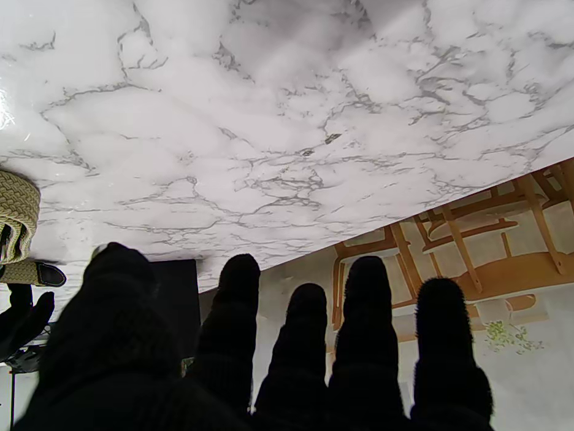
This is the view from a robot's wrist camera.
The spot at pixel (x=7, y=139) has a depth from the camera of 0.20 meters.
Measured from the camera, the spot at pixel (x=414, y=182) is 0.38 meters away.
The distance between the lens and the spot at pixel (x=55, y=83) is 0.17 meters.
